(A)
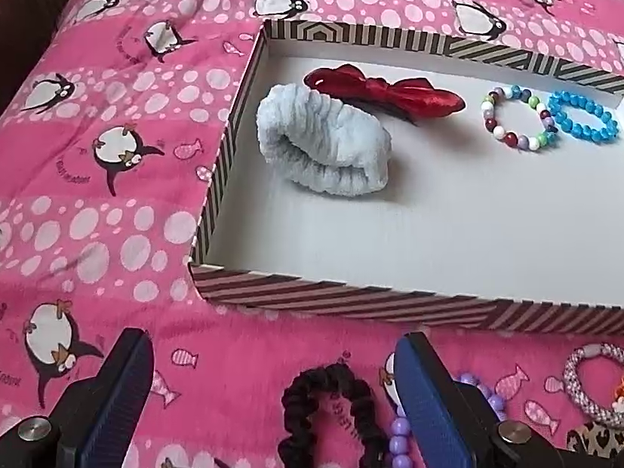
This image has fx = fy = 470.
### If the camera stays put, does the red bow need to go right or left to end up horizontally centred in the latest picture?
left

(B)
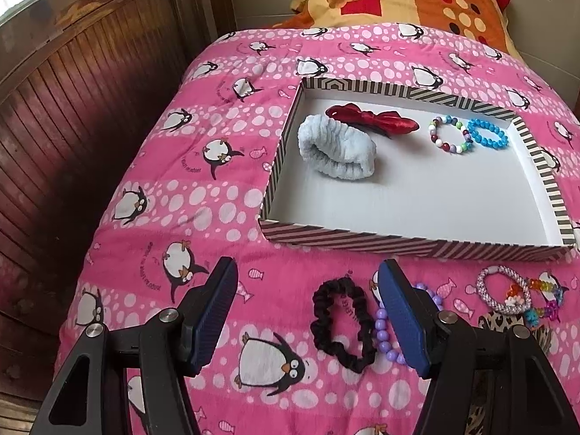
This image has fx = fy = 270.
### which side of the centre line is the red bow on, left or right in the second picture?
right

